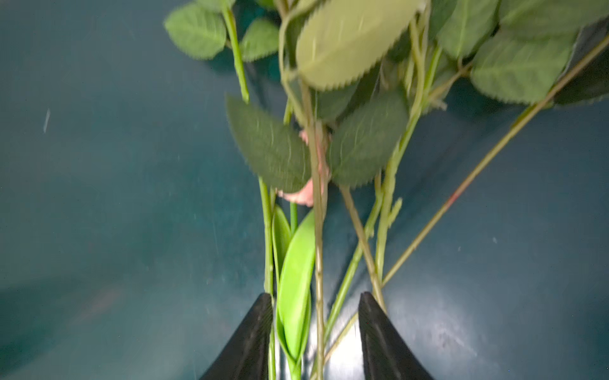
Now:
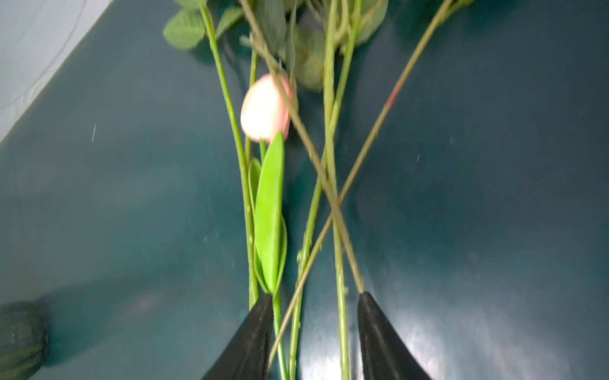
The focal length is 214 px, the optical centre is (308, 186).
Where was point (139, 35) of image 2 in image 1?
[120, 0]
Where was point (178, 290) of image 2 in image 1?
[171, 327]
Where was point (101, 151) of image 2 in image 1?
[60, 142]
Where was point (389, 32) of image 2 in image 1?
[453, 109]
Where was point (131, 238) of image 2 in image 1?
[106, 259]
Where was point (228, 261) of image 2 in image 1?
[235, 308]
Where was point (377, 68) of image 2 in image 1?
[433, 145]
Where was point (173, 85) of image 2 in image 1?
[171, 86]
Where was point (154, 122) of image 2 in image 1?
[143, 127]
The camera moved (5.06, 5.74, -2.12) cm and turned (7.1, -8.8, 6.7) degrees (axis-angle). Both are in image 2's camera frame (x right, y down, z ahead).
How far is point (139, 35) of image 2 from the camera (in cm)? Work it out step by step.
In image 1: (120, 0)
Lens distortion: small, but non-square pixels can throw off triangulation
Depth ≈ 25.4 cm
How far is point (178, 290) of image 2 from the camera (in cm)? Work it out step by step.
In image 1: (171, 327)
Lens distortion: small, but non-square pixels can throw off triangulation
Depth ≈ 21.1 cm
